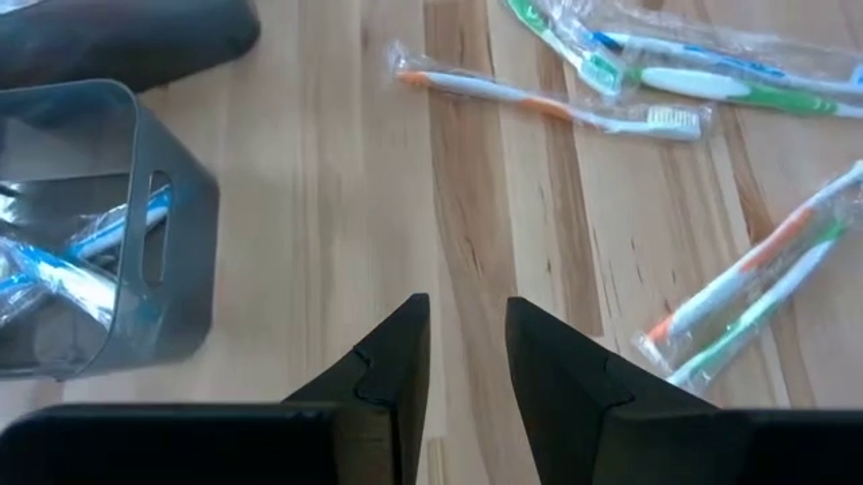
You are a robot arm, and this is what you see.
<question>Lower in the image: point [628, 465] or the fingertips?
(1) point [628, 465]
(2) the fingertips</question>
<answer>1</answer>
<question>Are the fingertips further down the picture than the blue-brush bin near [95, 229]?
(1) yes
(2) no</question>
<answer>1</answer>
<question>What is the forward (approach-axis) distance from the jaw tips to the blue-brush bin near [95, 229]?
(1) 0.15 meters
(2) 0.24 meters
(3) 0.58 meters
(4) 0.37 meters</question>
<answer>1</answer>
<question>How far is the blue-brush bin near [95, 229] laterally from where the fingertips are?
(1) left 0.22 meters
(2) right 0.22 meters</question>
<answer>1</answer>
